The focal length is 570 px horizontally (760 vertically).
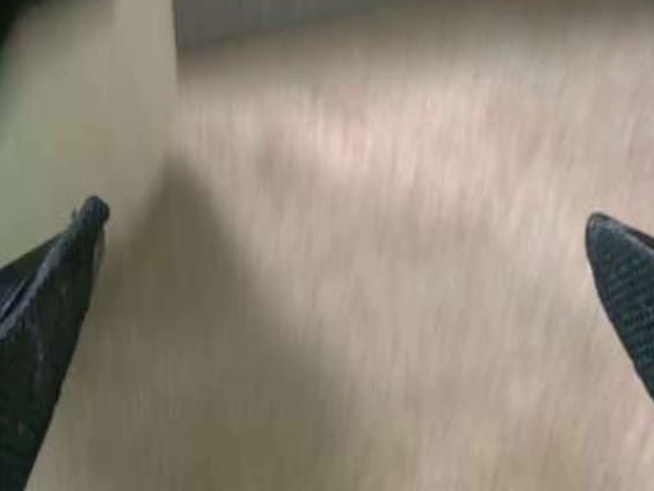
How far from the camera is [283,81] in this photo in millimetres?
471

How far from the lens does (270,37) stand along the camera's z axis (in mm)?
512

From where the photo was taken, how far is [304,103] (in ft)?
1.494

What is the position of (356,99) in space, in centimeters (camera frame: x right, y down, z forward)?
(2.3, -8.9, 46.0)

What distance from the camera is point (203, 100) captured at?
0.463m

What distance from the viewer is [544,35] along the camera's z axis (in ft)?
1.707

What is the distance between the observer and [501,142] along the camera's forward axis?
47.2 centimetres

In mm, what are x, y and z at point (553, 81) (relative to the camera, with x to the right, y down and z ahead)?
(192, -105, 489)

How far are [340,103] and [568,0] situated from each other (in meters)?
0.263

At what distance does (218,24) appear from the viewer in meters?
0.507

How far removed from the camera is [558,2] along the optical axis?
553mm

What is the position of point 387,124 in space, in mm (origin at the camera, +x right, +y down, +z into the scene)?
(48, -73, 459)

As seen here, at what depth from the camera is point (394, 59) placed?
19.41 inches
